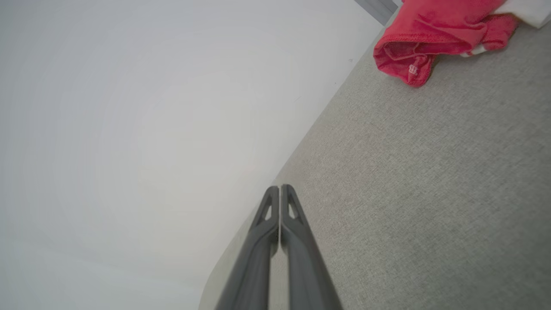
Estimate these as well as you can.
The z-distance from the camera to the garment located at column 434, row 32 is 17.4cm.
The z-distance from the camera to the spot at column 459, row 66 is 18.4cm.
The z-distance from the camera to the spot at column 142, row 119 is 50.8cm.
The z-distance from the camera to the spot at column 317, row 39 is 48.5cm.
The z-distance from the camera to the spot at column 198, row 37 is 44.9cm.
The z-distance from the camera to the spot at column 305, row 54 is 49.4cm.
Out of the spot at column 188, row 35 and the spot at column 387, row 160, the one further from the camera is the spot at column 188, row 35.
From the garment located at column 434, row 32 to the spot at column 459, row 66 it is 4.0cm.
